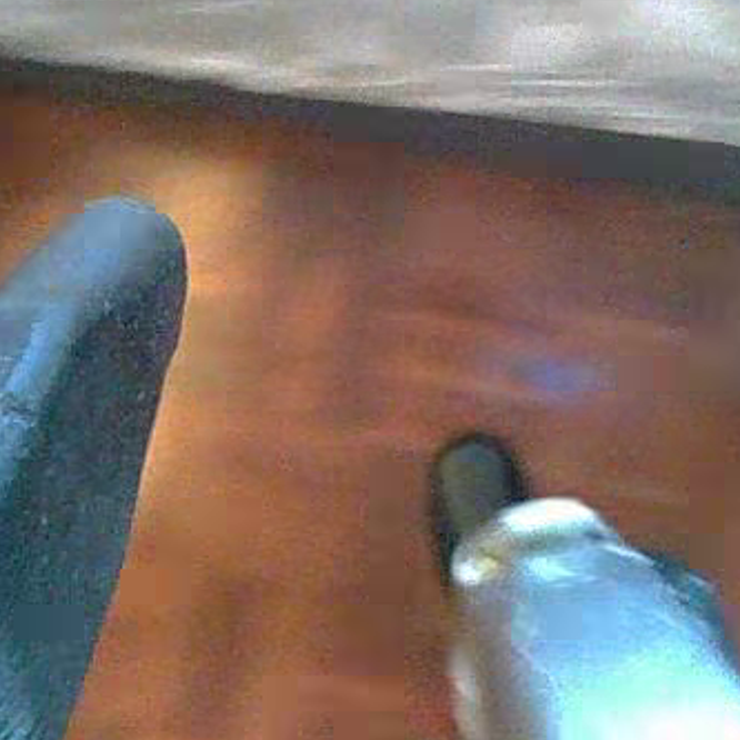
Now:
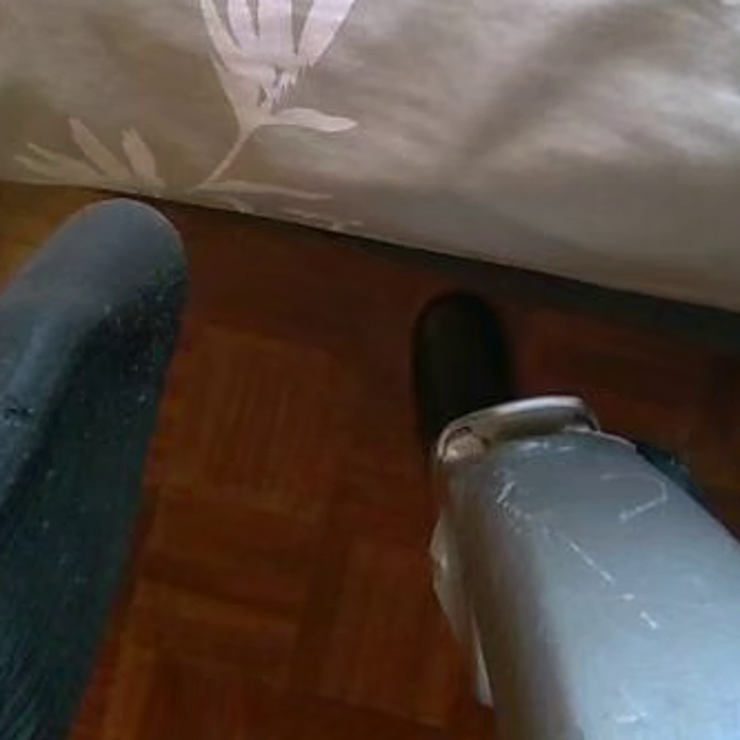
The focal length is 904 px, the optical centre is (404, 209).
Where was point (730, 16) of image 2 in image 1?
out of view
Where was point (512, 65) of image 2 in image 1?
out of view
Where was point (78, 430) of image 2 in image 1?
on the gripper
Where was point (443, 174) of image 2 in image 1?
out of view
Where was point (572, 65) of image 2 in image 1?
out of view
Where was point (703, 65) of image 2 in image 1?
out of view
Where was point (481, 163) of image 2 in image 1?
out of view
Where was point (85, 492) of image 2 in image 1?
on the gripper
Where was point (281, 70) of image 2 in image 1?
out of view
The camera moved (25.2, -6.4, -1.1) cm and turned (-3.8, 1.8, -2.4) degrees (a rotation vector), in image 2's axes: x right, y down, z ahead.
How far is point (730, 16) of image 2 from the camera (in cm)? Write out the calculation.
In image 1: out of view, so can't triangulate
Depth by eye: about 24.1 cm
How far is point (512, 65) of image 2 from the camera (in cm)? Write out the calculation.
In image 1: out of view, so can't triangulate
Depth by eye: about 25.2 cm
